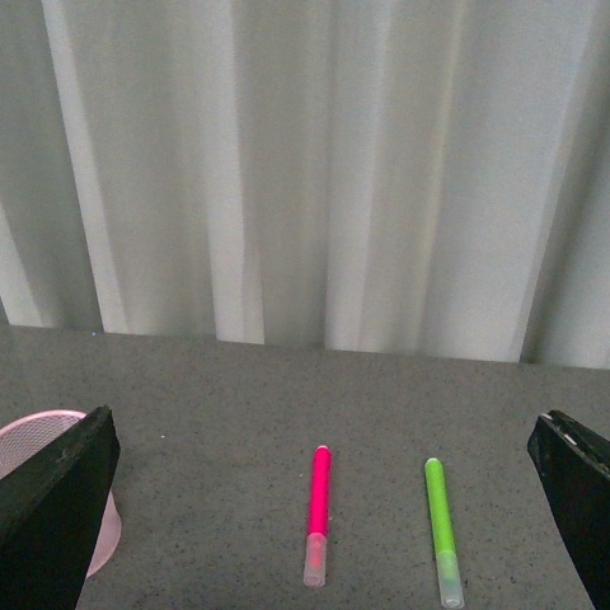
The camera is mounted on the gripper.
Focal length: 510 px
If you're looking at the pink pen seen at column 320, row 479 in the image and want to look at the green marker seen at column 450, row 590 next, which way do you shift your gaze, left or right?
right

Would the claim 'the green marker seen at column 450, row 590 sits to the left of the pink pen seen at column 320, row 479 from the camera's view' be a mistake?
yes

